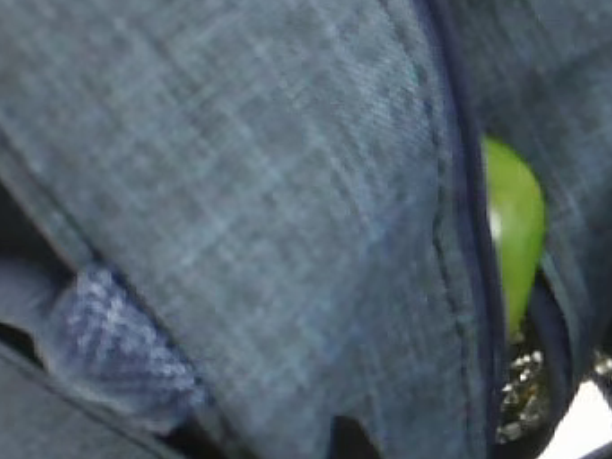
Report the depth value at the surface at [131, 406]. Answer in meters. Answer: Around 0.09 meters.
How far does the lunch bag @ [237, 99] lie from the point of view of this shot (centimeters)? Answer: Around 10 centimeters.
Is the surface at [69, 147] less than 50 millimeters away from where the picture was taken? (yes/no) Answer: No.
